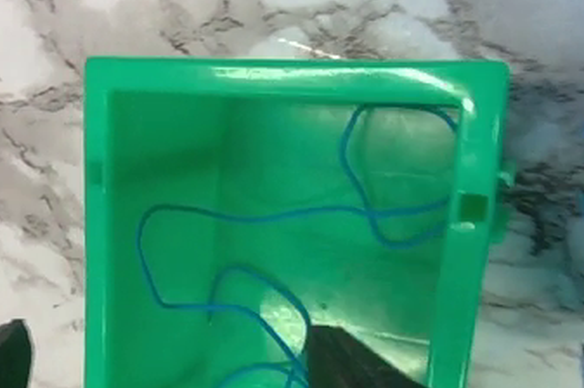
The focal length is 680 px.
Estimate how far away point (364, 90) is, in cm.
17.1
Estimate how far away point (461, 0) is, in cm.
22.9
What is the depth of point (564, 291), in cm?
23.2
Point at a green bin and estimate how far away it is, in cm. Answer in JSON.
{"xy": [245, 141], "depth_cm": 26.8}
